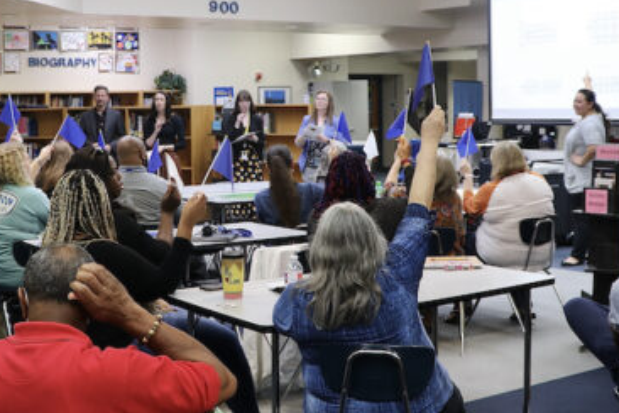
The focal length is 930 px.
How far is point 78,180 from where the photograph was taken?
3.81 meters

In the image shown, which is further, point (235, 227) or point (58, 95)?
point (58, 95)

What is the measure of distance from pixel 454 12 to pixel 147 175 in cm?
954

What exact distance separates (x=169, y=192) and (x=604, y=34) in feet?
24.3

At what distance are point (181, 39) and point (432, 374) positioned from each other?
13.1 meters

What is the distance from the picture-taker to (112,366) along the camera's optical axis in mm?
2078

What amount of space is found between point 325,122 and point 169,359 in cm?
803

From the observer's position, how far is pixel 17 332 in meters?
2.19

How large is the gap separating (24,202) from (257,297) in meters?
2.14

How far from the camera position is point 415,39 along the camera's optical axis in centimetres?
1583

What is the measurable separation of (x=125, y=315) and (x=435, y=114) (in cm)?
167

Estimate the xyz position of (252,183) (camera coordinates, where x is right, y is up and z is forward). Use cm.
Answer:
(-61, 25, 1007)

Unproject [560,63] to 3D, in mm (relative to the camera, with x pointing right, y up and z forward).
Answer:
(2861, 1649, 11027)

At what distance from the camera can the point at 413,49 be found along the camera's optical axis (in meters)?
16.5

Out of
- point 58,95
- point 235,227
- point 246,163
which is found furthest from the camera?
point 58,95

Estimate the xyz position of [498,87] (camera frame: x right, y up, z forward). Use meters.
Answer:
(2.31, 1.48, 11.81)

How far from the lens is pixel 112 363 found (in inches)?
82.0

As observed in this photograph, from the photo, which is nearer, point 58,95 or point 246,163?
point 246,163

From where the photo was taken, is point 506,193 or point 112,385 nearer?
point 112,385

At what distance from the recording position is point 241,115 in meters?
11.8

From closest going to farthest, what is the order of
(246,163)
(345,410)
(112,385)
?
1. (112,385)
2. (345,410)
3. (246,163)

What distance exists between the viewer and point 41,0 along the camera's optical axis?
10.4 metres

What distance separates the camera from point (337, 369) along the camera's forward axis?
336cm
